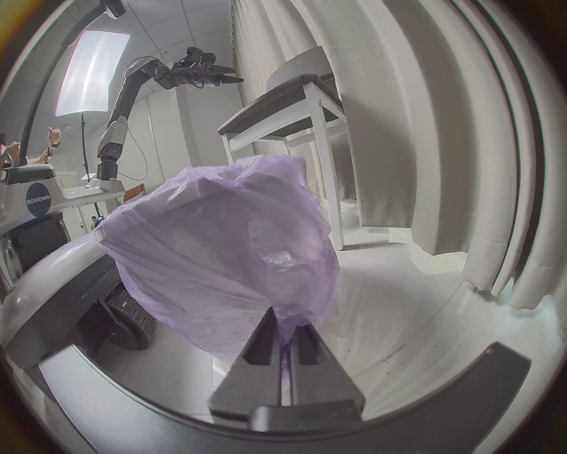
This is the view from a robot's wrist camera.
**Along the viewing direction, how far away is the spot at (418, 217) (cm)? A rough figure will do.**
Close to 27 cm.

**Give me the range from the camera to the spot at (404, 266). Answer in cm. A rough figure will do.**
Looks like 27 cm.

**Looking at this photo, what's the depth of the spot at (377, 182) (cm)? A rough figure will do.**
37 cm, roughly.

**Quick check: how far is the spot at (418, 217) from the spot at (356, 261) (cm)? A rough figure will do.**
~18 cm

**How far back from the lens is the spot at (406, 175) (cm)? A rough figure will do.**
31 cm.

**What depth does the camera see the spot at (314, 102) at (cm)? A rough figure will do.**
28 cm from the camera.

**Distance of the spot at (374, 165) from the lens (cm)? A rough figure will do.**
Around 36 cm.

**From the camera, how far is the spot at (356, 261) (cm)? A rough figure will do.**
34 cm.

